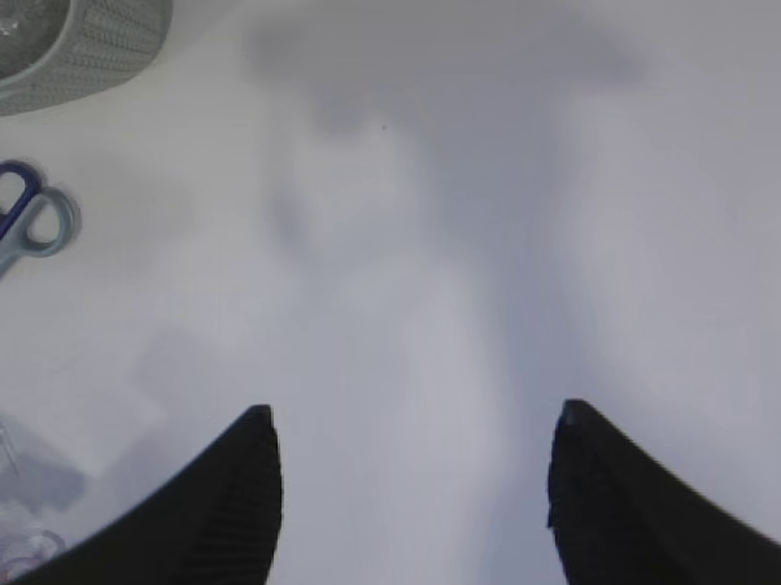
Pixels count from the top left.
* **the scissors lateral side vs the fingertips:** left
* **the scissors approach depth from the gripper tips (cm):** 21.4
